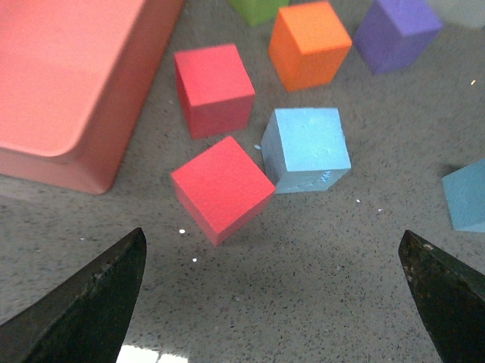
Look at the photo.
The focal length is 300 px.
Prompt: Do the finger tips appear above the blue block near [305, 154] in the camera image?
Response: No.

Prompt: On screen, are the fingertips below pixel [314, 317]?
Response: No.

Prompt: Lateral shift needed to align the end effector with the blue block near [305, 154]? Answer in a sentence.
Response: Lining my fingers up with the blue block near [305, 154] takes a sideways move of 0.044 m right.

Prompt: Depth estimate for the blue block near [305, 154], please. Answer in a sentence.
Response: From the viewpoint of this photo, the blue block near [305, 154] is 0.249 m away.

